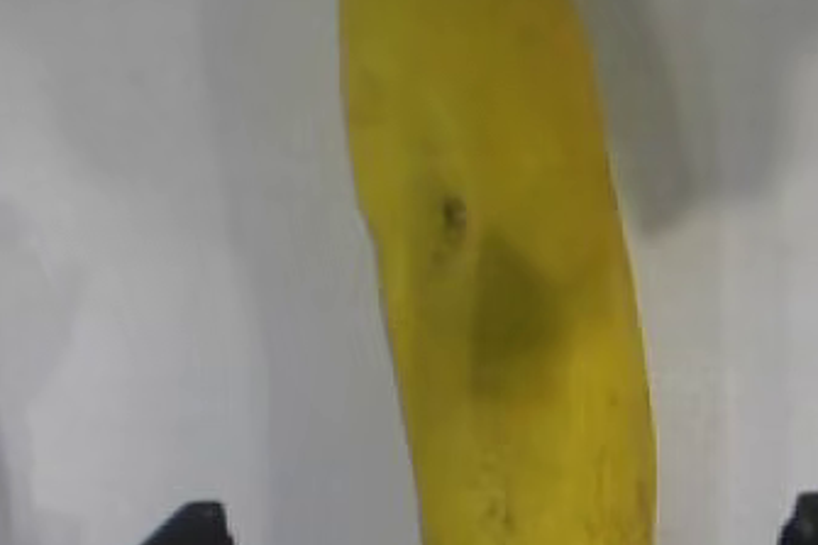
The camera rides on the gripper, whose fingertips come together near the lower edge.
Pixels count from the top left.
Is it an upward or downward move in the gripper's image to point at the banana?
A. up
B. down
=> A
Let me know the depth of the banana.
A. 14.3 cm
B. 5.0 cm
C. 24.3 cm
D. 8.5 cm
=> A
